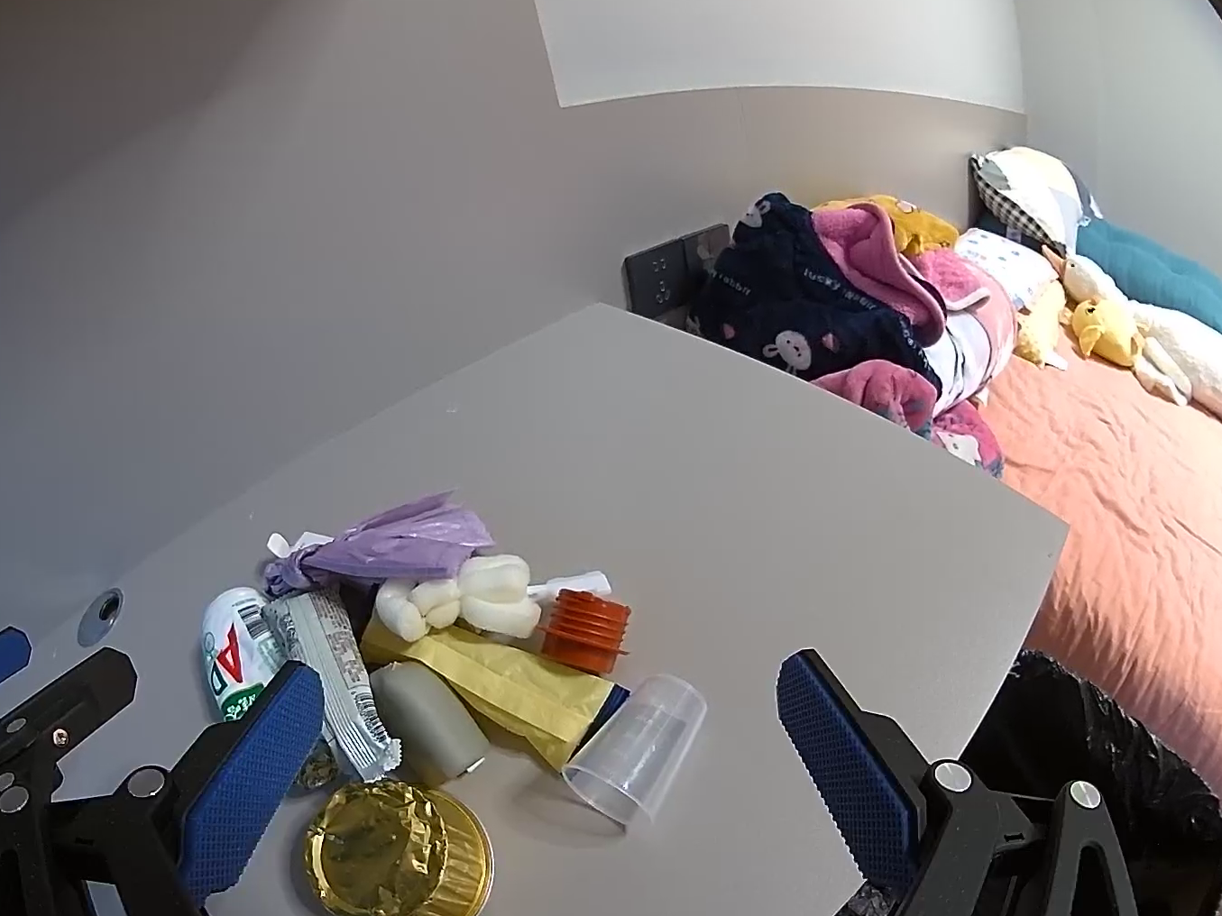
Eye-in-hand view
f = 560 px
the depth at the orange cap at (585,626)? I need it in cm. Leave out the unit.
24.1
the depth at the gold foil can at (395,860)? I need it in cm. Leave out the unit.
17.5
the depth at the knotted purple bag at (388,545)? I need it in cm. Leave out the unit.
27.7
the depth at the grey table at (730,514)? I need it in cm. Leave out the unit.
31.9
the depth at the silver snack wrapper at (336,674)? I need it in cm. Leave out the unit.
22.5
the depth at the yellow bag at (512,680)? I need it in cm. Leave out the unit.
23.8
